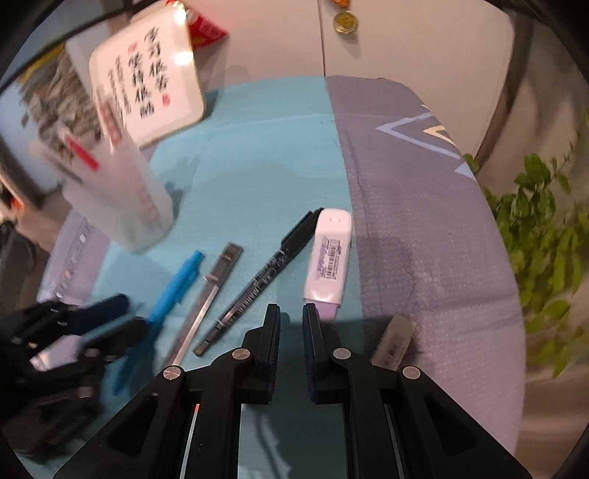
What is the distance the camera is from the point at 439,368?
0.11m

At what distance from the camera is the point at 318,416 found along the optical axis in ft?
0.36

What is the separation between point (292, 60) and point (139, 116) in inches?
16.10

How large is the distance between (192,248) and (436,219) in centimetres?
20.7

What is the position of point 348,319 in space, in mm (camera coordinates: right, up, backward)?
(35, -43, -136)

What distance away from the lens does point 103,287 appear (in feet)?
0.55

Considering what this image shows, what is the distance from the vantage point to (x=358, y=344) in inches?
5.01

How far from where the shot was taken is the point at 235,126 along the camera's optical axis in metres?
0.26

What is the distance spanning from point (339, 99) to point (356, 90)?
0.05m

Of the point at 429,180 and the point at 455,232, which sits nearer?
the point at 455,232

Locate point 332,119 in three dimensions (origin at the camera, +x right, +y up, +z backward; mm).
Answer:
(49, 163, -245)

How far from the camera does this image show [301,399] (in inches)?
4.54

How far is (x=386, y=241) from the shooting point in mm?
159

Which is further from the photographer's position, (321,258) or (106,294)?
(106,294)

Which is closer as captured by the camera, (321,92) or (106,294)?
(106,294)

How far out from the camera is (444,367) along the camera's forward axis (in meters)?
0.11

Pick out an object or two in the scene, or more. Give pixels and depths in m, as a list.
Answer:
- grey eraser [394,338]: 0.116 m
- white-and-purple marker [327,258]: 0.141 m
- black marker [265,279]: 0.151 m

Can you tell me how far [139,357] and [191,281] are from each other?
78mm
